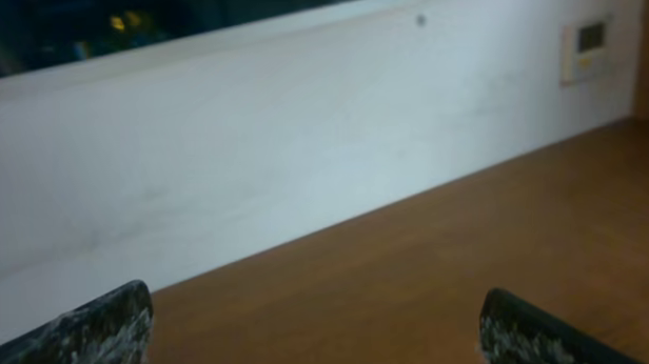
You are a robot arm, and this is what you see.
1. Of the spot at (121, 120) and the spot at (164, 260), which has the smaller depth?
spot at (121, 120)
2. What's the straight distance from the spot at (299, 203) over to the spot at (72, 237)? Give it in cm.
37.4
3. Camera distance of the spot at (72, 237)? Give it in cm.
53.7
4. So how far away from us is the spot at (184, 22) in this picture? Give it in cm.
54.3
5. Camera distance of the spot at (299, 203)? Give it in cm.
64.8
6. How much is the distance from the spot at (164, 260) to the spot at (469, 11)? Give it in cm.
72.2
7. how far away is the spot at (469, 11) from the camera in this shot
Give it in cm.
64.2
